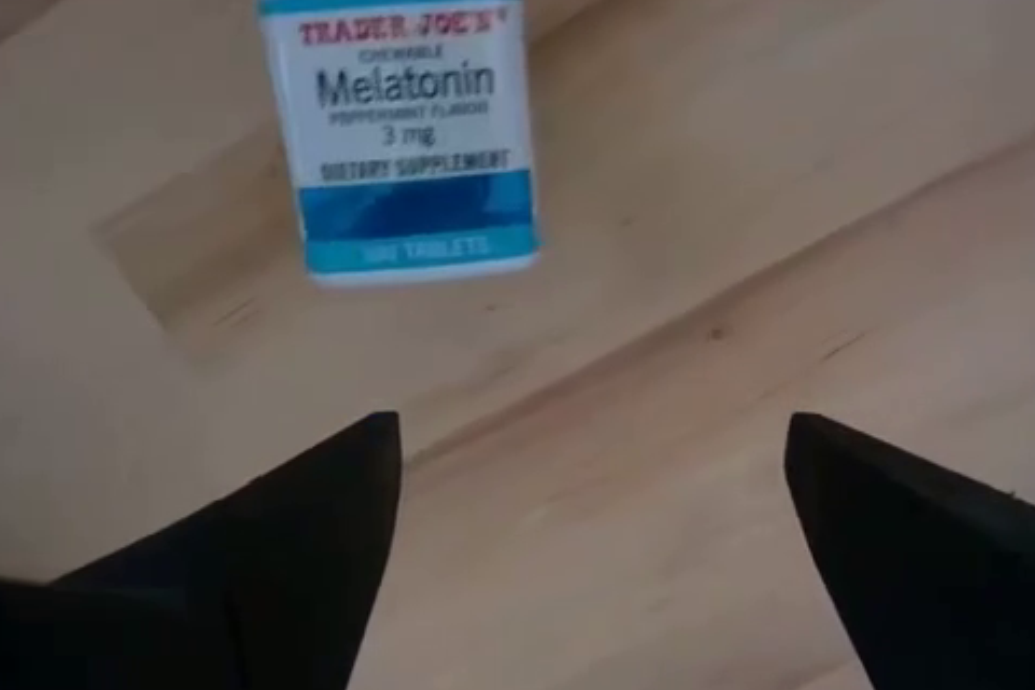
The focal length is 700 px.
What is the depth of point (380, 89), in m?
0.126
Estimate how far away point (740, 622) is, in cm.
22.1
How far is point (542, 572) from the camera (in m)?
0.209
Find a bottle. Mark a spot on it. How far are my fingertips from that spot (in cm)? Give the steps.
Where the fingertips would meet: at (606, 448), depth ≈ 11.0 cm
Bottle: at (391, 5), depth ≈ 12.2 cm
Forward = object depth - fingertip depth = 12.2 - 11.0 = 1.2 cm
Right of the fingertips ≈ -3.6 cm
Down from the fingertips ≈ -7.5 cm
Distance = √(forward² + right² + down²) = √(1.2² + (-3.6)² + (-7.5)²) = 8.4 cm
